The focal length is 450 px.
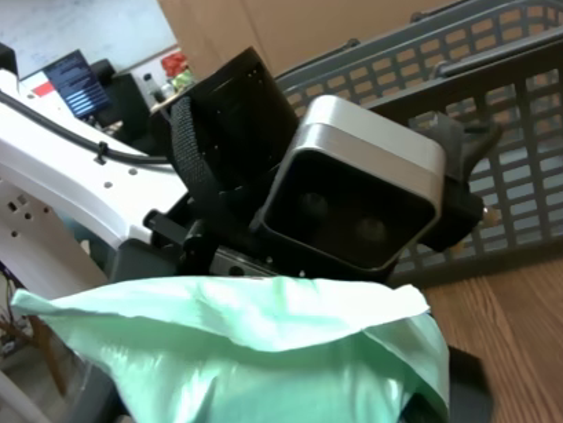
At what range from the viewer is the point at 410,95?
0.403 meters

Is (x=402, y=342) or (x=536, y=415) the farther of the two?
(x=536, y=415)

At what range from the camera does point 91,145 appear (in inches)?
11.60

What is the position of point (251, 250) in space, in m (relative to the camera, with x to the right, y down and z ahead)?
(-0.011, 0.014, 0.166)

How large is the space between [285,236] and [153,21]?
3.741 m

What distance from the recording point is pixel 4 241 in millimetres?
382

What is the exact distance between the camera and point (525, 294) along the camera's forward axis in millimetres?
503

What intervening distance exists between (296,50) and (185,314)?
0.900m

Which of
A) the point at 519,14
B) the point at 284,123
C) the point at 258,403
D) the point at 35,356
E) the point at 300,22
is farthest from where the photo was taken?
the point at 35,356

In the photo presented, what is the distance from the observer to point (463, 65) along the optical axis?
0.385m

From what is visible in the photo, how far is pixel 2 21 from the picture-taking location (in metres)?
3.481

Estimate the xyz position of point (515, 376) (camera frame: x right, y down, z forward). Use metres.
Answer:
(0.227, 0.160, 0.426)

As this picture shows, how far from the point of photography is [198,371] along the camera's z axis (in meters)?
0.067

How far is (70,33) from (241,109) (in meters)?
3.909

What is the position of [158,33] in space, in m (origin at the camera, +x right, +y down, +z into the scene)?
(-0.953, -1.386, 3.479)

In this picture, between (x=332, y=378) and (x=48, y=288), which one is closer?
(x=332, y=378)

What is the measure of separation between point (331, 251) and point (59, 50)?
4.055 metres

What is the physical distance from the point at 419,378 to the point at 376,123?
0.251 feet

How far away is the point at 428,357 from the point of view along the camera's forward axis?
7.2 cm

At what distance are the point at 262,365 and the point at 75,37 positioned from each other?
4.051 m

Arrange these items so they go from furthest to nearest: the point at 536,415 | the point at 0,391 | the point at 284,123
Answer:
the point at 0,391, the point at 536,415, the point at 284,123

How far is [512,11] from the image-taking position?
597 millimetres
